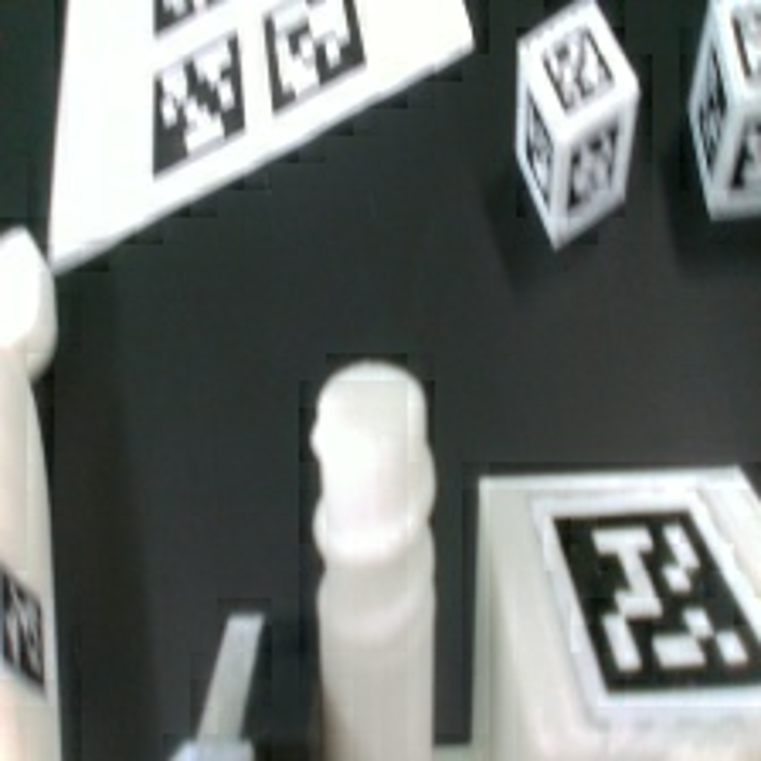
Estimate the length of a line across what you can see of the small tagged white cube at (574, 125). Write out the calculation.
Actual size ≈ 4.0 cm
Edge pixels: (518, 125), (633, 125)
Size in pixels = 633 − 518 = 115 px
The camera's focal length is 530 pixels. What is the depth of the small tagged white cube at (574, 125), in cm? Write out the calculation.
Depth = focal length × actual size ÷ size in pixels = 530 × 4.0 ÷ 115 = 18.4 cm
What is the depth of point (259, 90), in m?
0.259
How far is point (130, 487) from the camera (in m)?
0.206
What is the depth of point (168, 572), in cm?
19.3
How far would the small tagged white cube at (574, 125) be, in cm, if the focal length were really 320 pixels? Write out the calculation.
Depth = focal length × actual size ÷ size in pixels = 320 × 4.0 ÷ 115 = 11.1 cm
